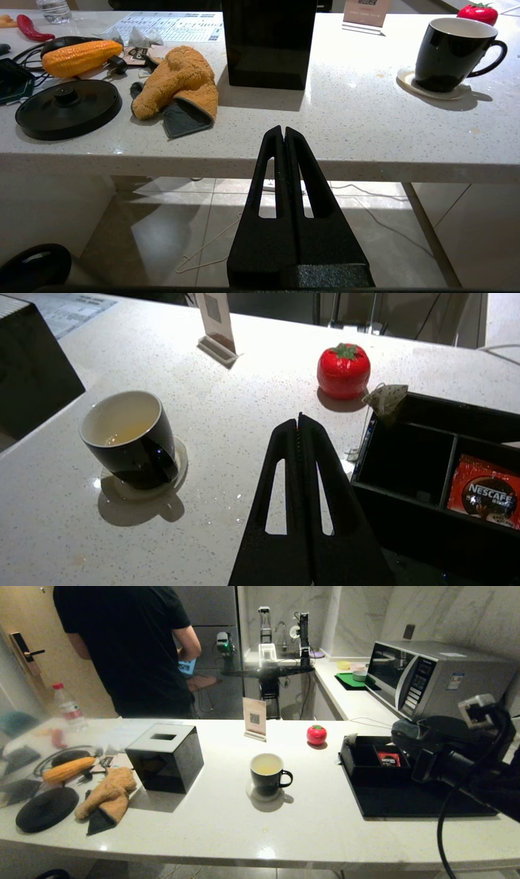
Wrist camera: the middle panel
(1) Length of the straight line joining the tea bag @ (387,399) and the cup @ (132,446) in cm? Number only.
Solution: 25.8
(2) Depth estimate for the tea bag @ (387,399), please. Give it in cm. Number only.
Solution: 31.7
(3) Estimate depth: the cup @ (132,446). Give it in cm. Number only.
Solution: 33.9
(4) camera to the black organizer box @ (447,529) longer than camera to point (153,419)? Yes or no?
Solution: no
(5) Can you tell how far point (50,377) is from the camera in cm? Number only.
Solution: 50.8
